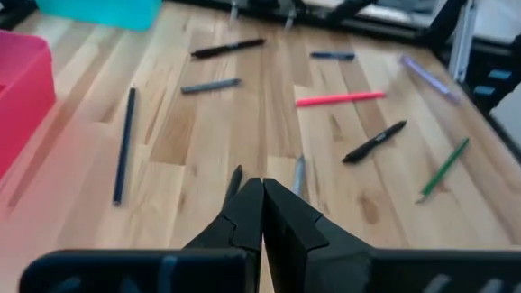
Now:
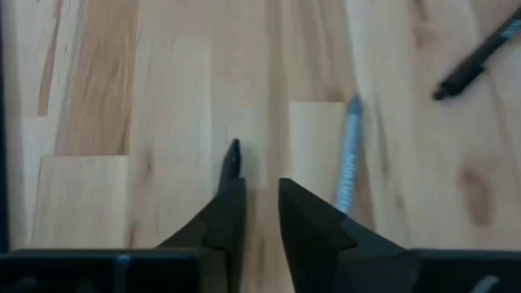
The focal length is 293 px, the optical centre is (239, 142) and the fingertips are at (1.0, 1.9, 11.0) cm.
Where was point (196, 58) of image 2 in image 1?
[223, 130]
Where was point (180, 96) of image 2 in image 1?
[213, 144]
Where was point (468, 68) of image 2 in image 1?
[359, 150]
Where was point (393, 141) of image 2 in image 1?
[322, 178]
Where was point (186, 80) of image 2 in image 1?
[217, 138]
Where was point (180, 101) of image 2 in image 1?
[213, 146]
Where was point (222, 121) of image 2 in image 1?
[233, 158]
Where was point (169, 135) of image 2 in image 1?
[206, 160]
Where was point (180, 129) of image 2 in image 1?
[212, 158]
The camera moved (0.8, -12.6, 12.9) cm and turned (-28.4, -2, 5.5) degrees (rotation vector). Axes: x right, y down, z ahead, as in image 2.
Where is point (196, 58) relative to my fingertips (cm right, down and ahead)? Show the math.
Same point in image 1: (223, 130)
Lens distortion: small
Without the rotation = (223, 130) rotated by (28.4, 2, -5.5) degrees = (223, -30)
Disparity in y = -30 - 58 = -88 px
Pixels from centre = -30 - 142 = -172 px
Depth = (focal length * move down - pixels from centre * move ahead) / disparity = (293 * (-12.6) - (-172) * 12.9) / (-88) = (-3691.8 - (-2218.8)) / (-88) = -1473 / (-88) = 16.7 cm
Right of the camera = (x - centre x) * depth / focal length = (196 - 239) * 16.7 / 293 = -2.5 cm
Down from the camera = (y - centre y) * depth / focal length = (58 - 142) * 16.7 / 293 = -4.8 cm
Offset = (right, down, depth) - fingertips = (-2.5, -4.8, 16.7) - (1.0, 1.9, 11.0) = (-3.5, -6.7, 5.7) cm
Is that point where the fingertips would close? no
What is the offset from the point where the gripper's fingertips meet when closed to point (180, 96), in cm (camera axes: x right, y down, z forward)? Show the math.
Same point in image 1: (213, 144)
Lens distortion: small
Without the rotation = (213, 144) rotated by (28.4, 2, -5.5) degrees = (213, -11)
Disparity in y = -11 - 96 = -107 px
Pixels from centre = -11 - 142 = -153 px
Depth = (focal length * move down - pixels from centre * move ahead) / disparity = (293 * (-12.6) - (-153) * 12.9) / (-107) = (-3691.8 - (-1973.7)) / (-107) = -1718.1 / (-107) = 16.1 cm
Right of the camera = (x - centre x) * depth / focal length = (180 - 239) * 16.1 / 293 = -3.2 cm
Down from the camera = (y - centre y) * depth / focal length = (96 - 142) * 16.1 / 293 = -2.5 cm
Offset = (right, down, depth) - fingertips = (-3.2, -2.5, 16.1) - (1.0, 1.9, 11.0) = (-4.2, -4.4, 5.1) cm
Is that point where the fingertips would close? no
